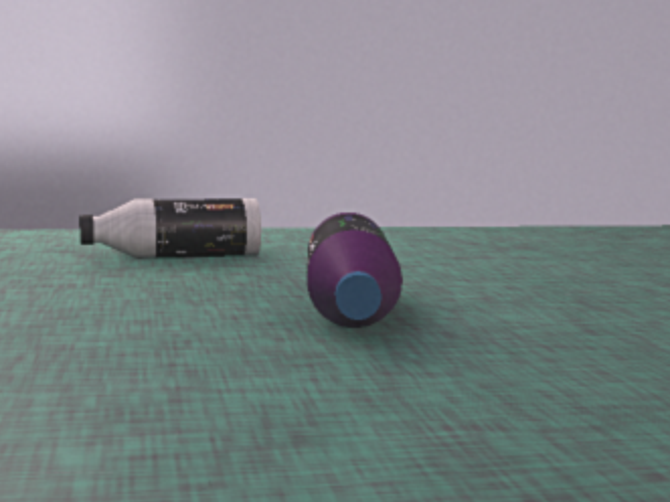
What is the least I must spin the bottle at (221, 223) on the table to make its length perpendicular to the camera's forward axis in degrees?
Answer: 16°
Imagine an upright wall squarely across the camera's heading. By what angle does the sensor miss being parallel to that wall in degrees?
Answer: 8°
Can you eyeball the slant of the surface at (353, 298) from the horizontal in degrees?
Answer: 90°
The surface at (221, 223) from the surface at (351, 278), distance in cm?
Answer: 39.0 cm
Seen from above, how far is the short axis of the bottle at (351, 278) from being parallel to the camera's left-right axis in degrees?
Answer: 1°
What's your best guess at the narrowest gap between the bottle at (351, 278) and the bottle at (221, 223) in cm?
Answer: 18.5 cm
